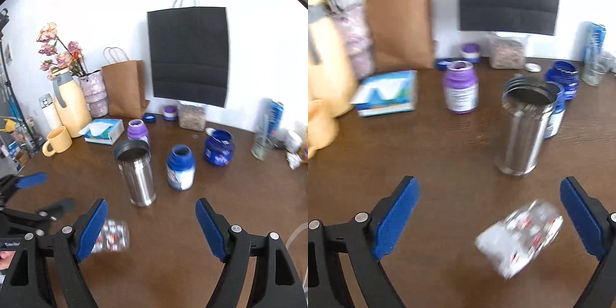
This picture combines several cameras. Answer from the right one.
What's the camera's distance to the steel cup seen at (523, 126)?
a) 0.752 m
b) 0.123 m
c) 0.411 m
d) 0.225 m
d
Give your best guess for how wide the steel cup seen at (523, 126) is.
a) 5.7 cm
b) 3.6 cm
a
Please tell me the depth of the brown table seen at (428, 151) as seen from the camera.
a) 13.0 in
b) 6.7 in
a
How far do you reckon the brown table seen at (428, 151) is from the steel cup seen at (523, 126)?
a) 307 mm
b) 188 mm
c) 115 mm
b
